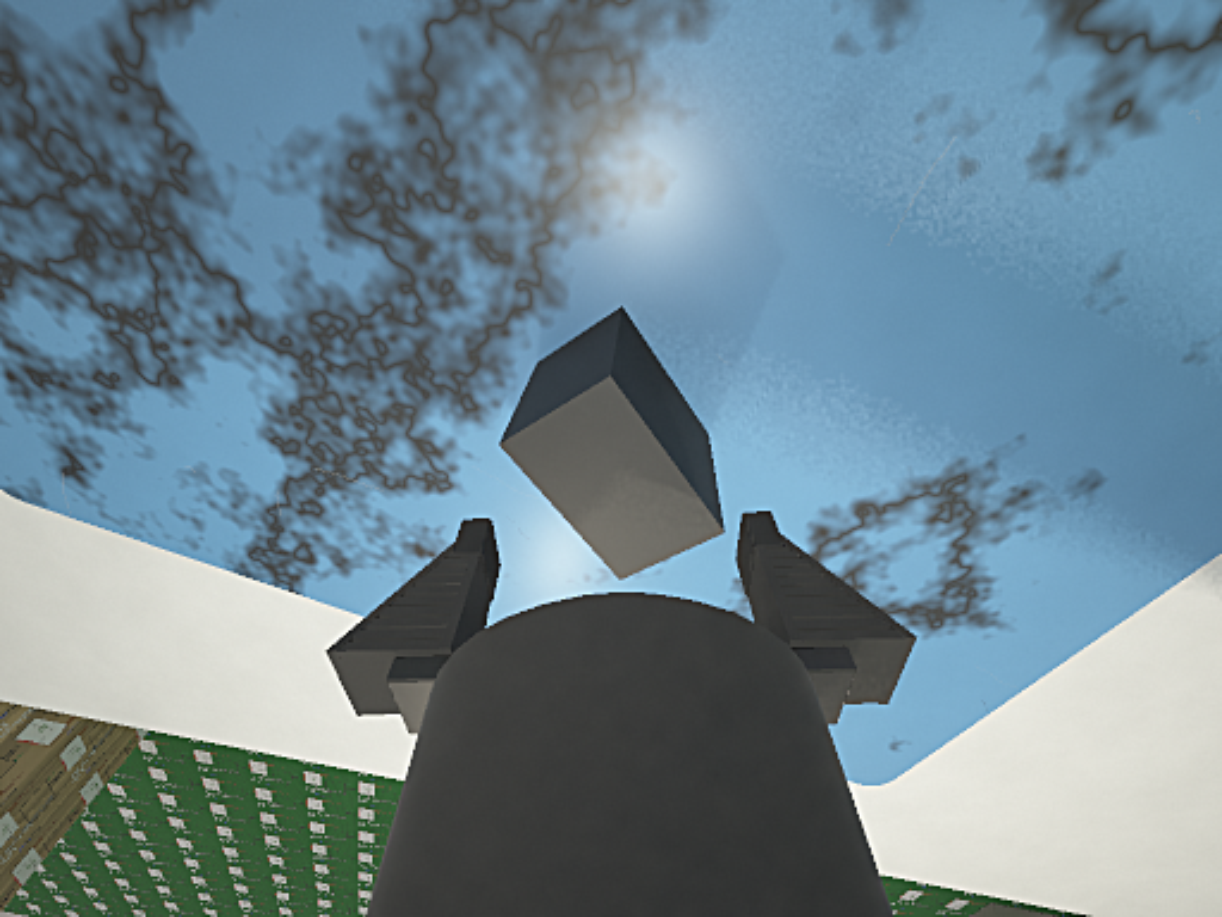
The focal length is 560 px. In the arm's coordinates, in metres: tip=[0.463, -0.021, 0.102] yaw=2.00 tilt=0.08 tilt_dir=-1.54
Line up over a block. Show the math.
Block: pixel (616, 447)
Where the gripper would land: (622, 488)
Error right in the picture ≈ -0.001 m
Error up in the picture ≈ 0.015 m
Picture right, in the arm's axes = (cos(yaw), sin(yaw)) = (cos(2.00), sin(2.00)) = (-0.416, 0.909)
Picture up, in the arm's axes = (-sin(yaw), cos(yaw)) = (-0.909, -0.416)
Move = error right * picture right + error up * picture up = -0.001 * (-0.416, 0.909) + 0.015 * (-0.909, -0.416) = (-0.013, -0.007) m
Target = tip + move = (0.463, -0.021) + (-0.013, -0.007) = (0.450, -0.028) m
Length of the move = sqrt((-0.013)^2 + (-0.007)^2) = 0.015 m
Lined up before the move (within 0.02 m)? 0.015 < 0.02, so yes
